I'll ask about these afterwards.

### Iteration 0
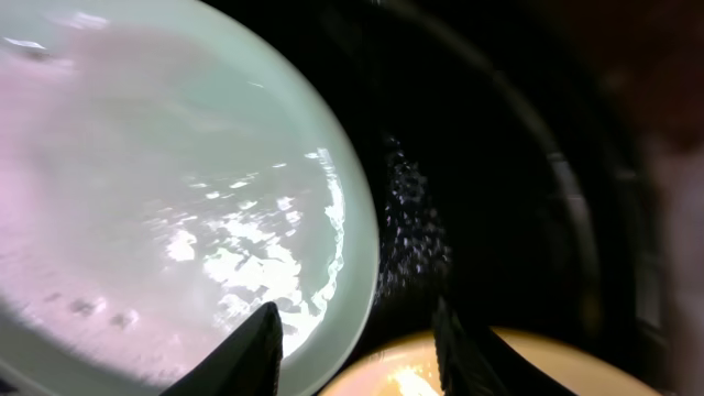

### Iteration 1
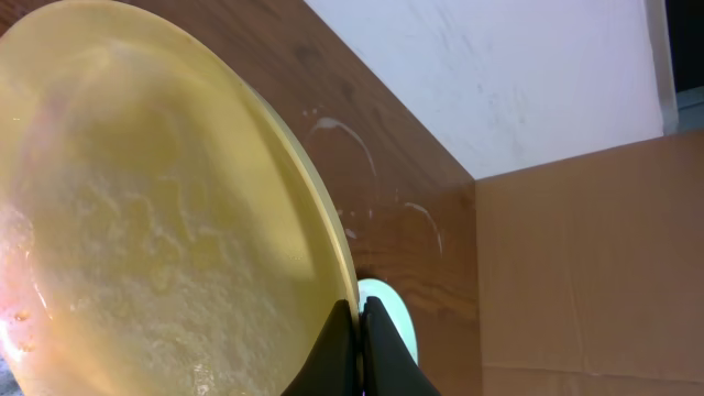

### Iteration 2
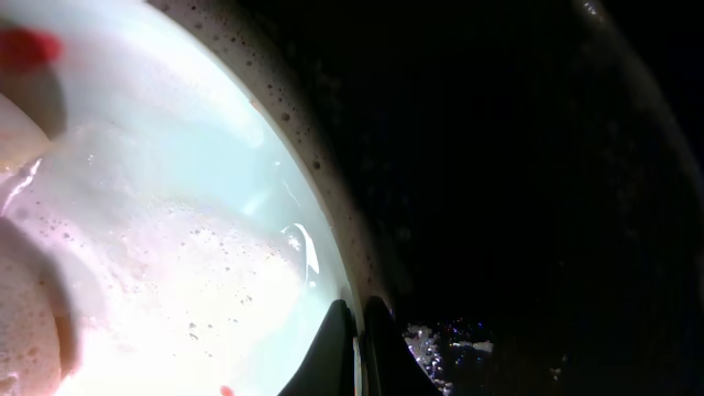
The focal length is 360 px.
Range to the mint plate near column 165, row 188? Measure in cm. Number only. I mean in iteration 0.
15.4
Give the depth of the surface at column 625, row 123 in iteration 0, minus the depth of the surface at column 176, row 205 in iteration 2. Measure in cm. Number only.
3.7
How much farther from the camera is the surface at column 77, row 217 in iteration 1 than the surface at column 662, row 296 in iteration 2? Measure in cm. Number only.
3.7
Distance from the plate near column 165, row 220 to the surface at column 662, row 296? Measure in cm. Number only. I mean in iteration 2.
13.5
